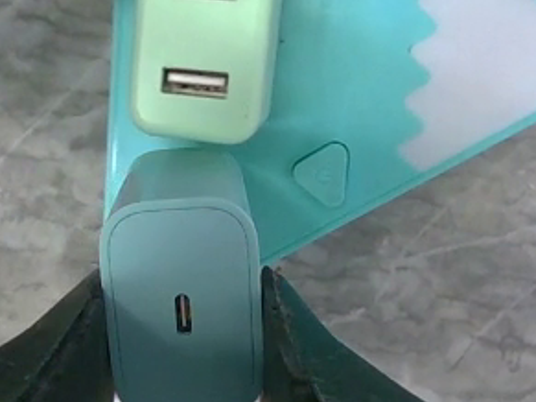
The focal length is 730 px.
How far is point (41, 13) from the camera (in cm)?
20.6
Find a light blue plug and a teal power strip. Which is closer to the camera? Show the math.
Light blue plug: pixel (181, 249), depth ~ 13.0 cm
Teal power strip: pixel (426, 50), depth ~ 17.3 cm
Comparison: 13.0 < 17.3
Closer: light blue plug
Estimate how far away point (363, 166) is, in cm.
18.0
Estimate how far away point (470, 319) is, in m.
0.238
